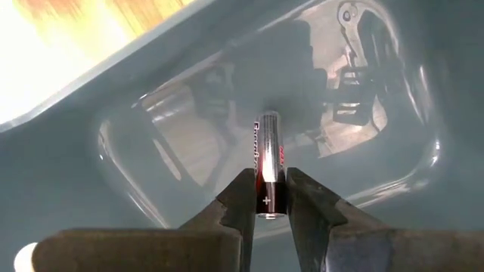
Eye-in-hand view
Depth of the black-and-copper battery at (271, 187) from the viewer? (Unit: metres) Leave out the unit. 0.094
